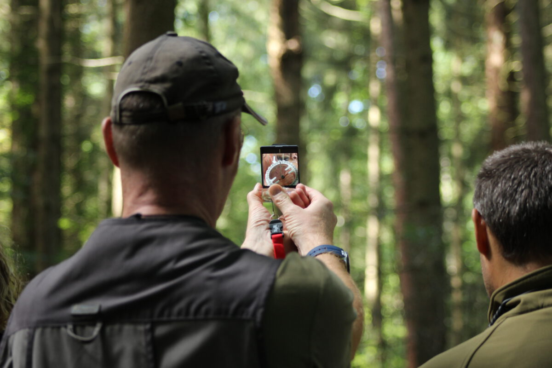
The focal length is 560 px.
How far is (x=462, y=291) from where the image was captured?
10.3m

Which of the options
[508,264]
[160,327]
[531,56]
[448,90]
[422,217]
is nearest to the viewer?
[160,327]

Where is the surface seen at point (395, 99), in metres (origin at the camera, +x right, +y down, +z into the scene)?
(2.16, -1.53, 10.12)

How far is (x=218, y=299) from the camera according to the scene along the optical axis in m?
1.39

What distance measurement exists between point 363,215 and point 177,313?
8.02 m

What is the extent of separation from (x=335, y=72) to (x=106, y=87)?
8419 millimetres

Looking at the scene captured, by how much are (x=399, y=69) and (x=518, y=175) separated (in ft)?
24.0

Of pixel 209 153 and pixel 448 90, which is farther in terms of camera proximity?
pixel 448 90

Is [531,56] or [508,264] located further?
[531,56]

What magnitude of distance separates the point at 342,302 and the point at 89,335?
65 cm

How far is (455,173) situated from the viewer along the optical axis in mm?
20797

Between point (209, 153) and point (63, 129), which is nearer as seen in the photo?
point (209, 153)

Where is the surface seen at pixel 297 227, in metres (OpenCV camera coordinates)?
(0.08, 0.15, 1.99)

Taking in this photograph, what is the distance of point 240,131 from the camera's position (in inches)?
66.7

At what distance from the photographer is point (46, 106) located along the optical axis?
9.29 m

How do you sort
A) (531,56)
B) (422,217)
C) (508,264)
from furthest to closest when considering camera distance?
(531,56) → (422,217) → (508,264)

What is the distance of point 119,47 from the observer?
15844 mm

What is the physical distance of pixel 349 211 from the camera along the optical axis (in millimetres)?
11578

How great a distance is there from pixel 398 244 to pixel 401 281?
0.57 meters

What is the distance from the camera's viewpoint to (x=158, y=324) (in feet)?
4.58

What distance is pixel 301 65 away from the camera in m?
7.78

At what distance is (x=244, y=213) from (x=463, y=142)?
791 centimetres

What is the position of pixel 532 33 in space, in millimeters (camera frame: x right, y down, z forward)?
(4451, -2602, 9703)
